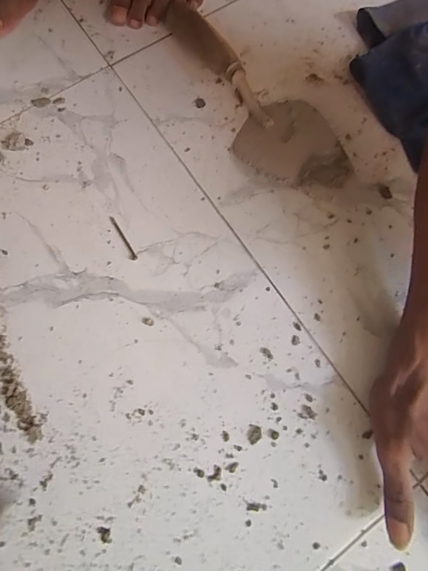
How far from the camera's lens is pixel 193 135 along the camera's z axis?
1.238 feet

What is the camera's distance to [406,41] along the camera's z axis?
35.5cm

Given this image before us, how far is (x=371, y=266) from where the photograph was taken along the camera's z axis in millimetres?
349

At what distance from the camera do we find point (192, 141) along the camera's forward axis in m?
0.377

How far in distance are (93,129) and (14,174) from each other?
9.2 cm

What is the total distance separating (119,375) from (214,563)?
156 mm

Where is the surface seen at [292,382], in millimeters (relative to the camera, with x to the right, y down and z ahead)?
(68, 81, 335)

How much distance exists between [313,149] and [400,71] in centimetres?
14.5

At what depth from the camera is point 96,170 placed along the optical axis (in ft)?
1.222

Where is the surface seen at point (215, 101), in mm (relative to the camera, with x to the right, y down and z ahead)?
(1, -202, 383)

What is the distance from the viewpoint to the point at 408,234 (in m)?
0.355

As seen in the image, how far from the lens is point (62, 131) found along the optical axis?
0.380 metres

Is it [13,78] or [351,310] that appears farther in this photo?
[13,78]

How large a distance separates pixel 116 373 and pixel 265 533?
6.69 inches

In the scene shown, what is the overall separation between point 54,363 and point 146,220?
151 mm

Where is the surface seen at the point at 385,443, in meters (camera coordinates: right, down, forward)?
(0.128, 0.115, 0.294)

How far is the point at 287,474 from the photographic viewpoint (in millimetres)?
323

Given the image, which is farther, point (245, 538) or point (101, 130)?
point (101, 130)

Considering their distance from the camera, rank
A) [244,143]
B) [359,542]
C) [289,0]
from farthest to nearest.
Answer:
[289,0] > [244,143] > [359,542]

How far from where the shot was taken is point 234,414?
331 millimetres

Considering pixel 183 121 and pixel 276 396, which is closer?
pixel 276 396

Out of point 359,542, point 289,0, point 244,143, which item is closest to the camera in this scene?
point 359,542

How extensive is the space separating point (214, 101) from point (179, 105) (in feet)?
0.127
